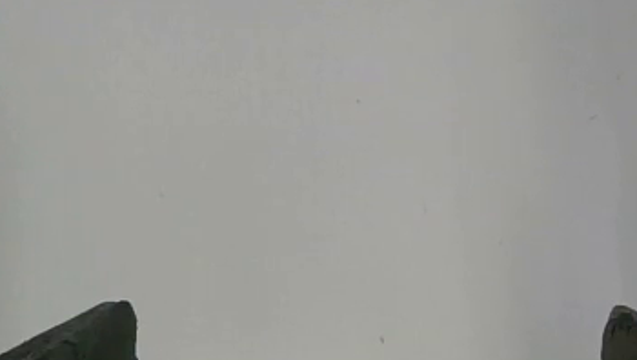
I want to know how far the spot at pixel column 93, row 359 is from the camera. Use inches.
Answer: 5.0 in.
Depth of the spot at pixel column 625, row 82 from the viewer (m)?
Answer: 0.635 m.
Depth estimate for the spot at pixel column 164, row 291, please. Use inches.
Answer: 14.2 in.
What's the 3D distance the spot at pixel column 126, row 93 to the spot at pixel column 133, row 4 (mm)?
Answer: 48 mm.
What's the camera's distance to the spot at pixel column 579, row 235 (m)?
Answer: 0.542 m.
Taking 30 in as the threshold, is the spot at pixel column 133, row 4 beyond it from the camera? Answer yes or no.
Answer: No.
